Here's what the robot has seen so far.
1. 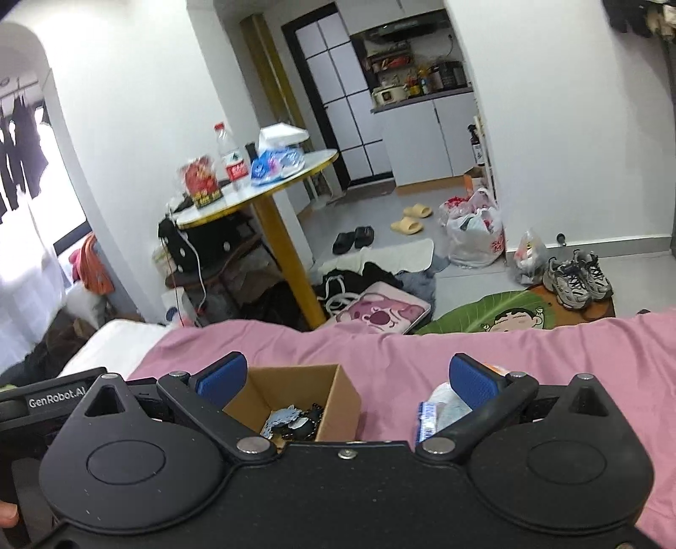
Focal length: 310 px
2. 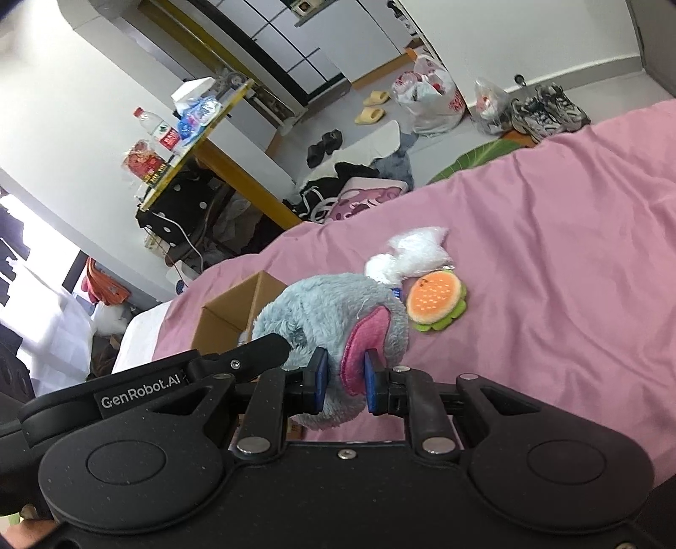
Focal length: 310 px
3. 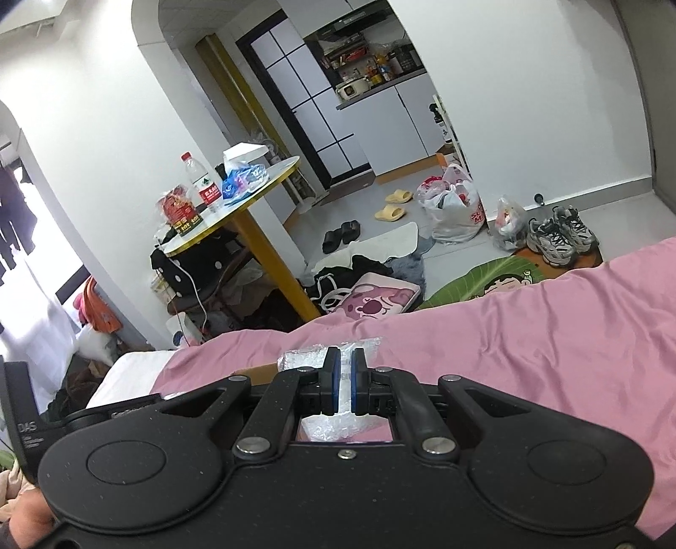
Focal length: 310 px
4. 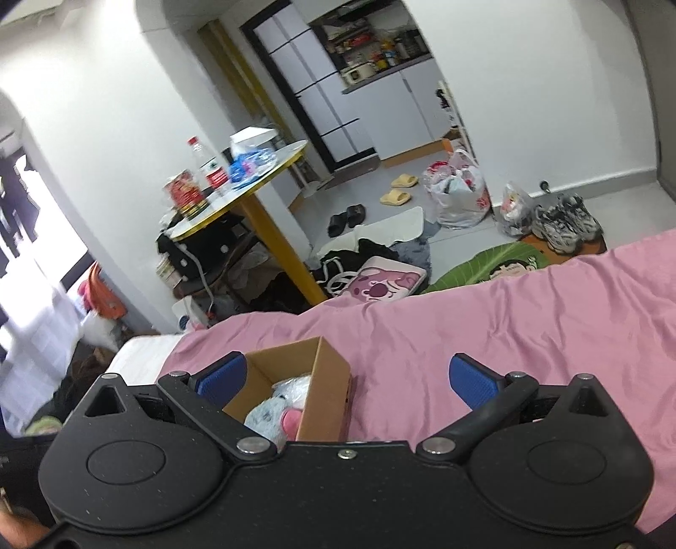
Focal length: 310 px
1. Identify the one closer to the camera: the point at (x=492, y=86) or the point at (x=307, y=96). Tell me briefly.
The point at (x=492, y=86), it seems.
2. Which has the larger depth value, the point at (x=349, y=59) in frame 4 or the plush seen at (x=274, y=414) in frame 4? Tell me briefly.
The point at (x=349, y=59) in frame 4 lies farther out.
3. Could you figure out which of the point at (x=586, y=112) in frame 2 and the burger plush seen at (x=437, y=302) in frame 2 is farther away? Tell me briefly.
The point at (x=586, y=112) in frame 2 is the farther one.
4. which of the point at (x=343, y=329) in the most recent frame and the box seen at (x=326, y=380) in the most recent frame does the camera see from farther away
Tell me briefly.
The point at (x=343, y=329) in the most recent frame is more distant.
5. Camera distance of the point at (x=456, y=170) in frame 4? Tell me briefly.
Its depth is about 4.2 feet.
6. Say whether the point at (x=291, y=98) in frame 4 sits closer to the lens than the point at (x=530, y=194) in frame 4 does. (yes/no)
No
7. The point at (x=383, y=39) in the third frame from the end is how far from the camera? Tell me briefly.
It's roughly 5.8 feet from the lens.
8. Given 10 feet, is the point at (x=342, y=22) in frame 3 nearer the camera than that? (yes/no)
Yes
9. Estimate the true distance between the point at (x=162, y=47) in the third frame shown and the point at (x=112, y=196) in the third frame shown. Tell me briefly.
Roughly 2.9 feet in a straight line.
